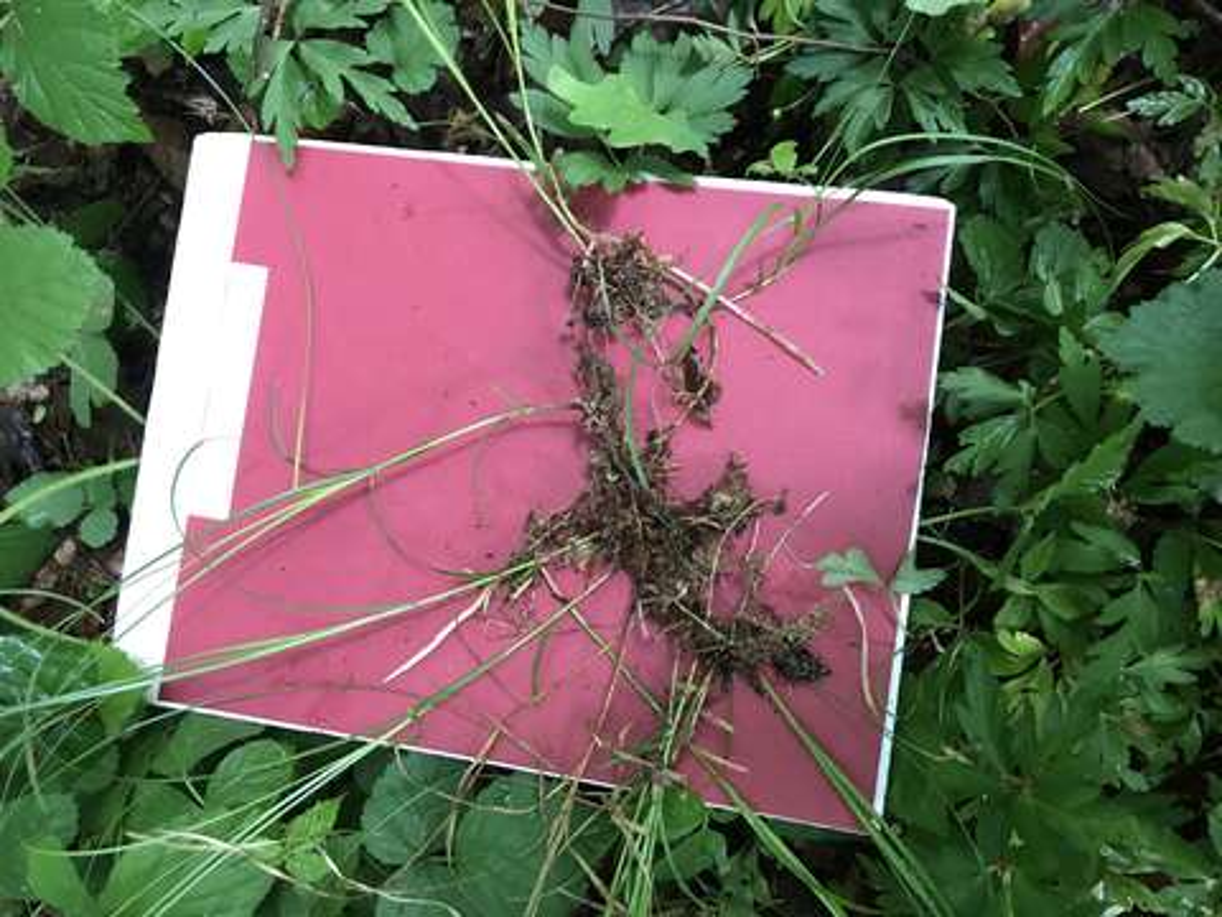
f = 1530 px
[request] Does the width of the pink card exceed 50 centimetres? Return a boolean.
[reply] false
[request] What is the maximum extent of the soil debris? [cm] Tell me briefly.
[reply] Roughly 17.9 centimetres.
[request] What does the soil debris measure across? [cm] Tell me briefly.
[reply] Close to 9.4 centimetres.
